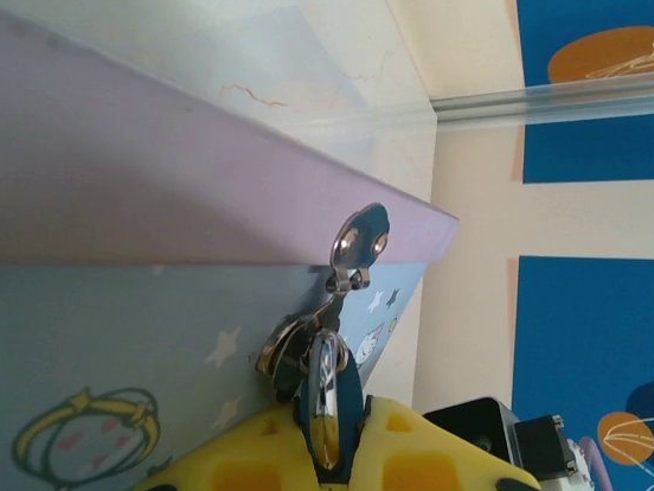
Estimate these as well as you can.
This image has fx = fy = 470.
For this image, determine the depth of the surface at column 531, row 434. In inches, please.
7.5 in.

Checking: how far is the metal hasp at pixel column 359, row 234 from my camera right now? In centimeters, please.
8.6 cm.

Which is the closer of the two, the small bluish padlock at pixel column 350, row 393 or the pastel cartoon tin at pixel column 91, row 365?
The pastel cartoon tin.

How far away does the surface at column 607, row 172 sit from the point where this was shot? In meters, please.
0.651 m.

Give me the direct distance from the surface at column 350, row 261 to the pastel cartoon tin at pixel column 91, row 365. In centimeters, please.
4.9 cm.

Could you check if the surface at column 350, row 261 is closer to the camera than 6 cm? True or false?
False.

